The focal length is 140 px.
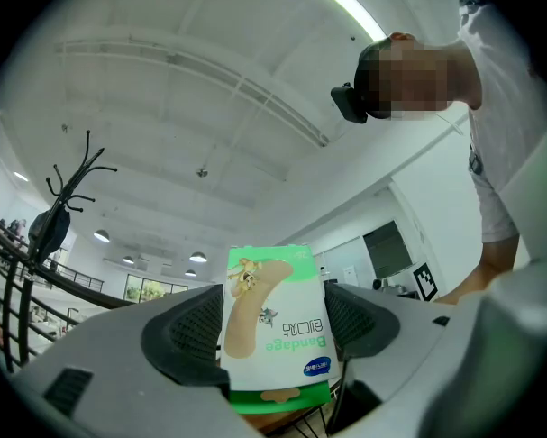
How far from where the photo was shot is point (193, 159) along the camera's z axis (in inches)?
120.88

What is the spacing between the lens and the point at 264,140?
113.67 inches

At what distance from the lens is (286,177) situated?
3.63 m

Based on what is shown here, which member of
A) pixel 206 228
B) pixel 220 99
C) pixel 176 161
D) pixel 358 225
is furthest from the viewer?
pixel 206 228

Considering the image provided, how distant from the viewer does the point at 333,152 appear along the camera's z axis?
95.98 inches

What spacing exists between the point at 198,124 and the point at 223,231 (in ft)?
14.46

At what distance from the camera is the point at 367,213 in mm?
3980

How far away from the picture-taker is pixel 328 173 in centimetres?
237.6

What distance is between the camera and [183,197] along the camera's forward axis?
4.13m

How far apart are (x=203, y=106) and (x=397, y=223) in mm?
5552

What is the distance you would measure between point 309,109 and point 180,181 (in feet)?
12.73

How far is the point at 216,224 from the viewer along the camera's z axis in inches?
219.36

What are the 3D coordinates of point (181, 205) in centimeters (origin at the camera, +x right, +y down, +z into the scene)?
(-331.1, -51.5, 439.5)

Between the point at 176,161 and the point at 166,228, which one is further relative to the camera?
the point at 166,228

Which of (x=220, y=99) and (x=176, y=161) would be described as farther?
(x=176, y=161)

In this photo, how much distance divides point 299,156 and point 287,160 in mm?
324

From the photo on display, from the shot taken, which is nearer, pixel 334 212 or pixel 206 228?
pixel 334 212

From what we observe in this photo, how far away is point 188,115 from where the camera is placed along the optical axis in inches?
85.80

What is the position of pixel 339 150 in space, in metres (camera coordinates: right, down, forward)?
(1.263, -1.321, 2.331)

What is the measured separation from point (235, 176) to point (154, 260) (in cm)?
680.2

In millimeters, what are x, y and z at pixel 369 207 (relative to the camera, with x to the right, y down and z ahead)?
(3179, -385, 3947)

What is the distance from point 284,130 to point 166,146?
9.378 ft

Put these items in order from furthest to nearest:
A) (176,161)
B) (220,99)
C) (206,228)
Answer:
(206,228) > (176,161) > (220,99)
